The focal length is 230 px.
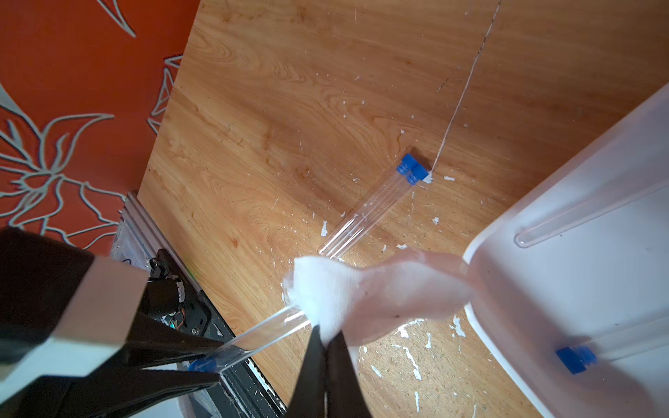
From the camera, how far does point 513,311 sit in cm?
21.0

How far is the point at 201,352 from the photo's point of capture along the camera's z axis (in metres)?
0.176

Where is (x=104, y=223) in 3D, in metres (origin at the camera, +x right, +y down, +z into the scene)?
(-0.573, 0.047, 0.602)

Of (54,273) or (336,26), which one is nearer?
(54,273)

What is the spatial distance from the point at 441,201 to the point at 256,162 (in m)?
0.280

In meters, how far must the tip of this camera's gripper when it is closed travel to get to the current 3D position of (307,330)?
0.250

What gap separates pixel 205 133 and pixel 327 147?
0.279 metres

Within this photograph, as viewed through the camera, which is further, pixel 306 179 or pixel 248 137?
pixel 248 137

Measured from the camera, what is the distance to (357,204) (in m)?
0.293

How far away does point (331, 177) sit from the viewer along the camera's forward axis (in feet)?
1.030

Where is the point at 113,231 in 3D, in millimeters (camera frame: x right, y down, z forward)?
(-574, 70, 628)

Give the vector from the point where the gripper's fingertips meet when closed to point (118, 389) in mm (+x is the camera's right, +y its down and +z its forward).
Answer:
(-116, 45, 34)

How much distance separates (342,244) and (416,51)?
0.230 meters

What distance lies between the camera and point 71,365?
8.6 centimetres

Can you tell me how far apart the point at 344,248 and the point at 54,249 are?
25.0 cm

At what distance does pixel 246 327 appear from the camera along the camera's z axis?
1.225 feet

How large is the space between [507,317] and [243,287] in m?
0.347

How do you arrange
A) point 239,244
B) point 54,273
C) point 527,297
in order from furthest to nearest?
point 239,244, point 527,297, point 54,273

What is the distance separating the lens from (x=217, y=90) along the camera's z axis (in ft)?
1.460

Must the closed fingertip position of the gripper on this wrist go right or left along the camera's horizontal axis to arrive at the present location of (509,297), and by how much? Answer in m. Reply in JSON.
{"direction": "right", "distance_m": 0.164}

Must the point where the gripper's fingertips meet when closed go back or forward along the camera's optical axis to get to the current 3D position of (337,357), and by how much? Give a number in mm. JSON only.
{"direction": "back", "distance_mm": 21}

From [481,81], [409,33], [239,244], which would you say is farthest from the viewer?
[239,244]

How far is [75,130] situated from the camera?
0.482 meters

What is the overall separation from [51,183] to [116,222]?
15.7 centimetres

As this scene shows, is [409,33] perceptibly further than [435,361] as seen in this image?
Yes

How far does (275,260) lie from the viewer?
353 mm

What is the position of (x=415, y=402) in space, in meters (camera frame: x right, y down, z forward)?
(0.095, 0.198, 0.249)
